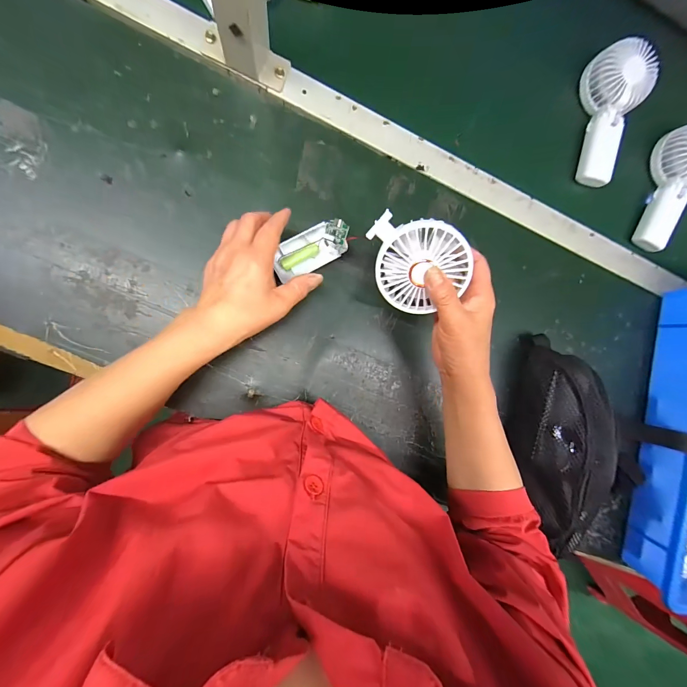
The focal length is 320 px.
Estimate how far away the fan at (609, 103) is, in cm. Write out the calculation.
Endpoints: (642, 38), (575, 181)
True span ≈ 22.5 cm
Span in the image = √((642 − 575)² + (181 − 38)²) = 158 px
Distance = focal length × true span ÷ span in the image = 320 × 22.5 ÷ 158 = 45.6 cm
